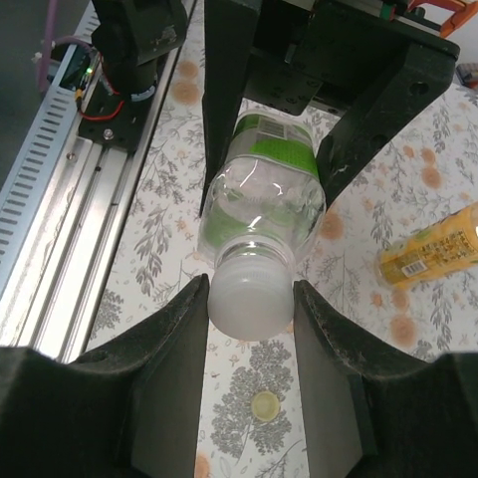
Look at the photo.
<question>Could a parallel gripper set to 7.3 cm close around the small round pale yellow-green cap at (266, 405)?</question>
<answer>yes</answer>
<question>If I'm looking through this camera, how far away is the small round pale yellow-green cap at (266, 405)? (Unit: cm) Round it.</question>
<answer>~43 cm</answer>
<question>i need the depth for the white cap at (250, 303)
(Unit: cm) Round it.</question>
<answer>~14 cm</answer>
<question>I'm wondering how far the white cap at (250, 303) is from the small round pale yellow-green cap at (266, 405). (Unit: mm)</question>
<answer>~341 mm</answer>
